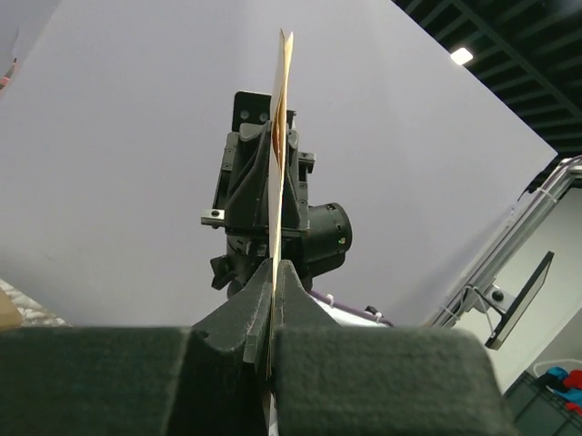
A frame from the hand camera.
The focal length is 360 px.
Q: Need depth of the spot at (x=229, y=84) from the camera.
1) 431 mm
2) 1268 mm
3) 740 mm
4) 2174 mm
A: 3)
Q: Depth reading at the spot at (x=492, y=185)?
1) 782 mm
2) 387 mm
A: 1)
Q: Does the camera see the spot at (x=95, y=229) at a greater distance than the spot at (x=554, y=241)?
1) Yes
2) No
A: 2)
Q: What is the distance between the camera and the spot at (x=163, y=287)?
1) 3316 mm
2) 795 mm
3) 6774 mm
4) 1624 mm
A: 2)
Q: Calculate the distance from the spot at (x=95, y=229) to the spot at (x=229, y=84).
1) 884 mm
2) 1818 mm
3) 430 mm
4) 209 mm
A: 3)
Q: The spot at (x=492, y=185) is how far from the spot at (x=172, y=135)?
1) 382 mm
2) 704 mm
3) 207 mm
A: 2)
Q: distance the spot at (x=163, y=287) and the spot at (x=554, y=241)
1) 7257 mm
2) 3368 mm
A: 2)
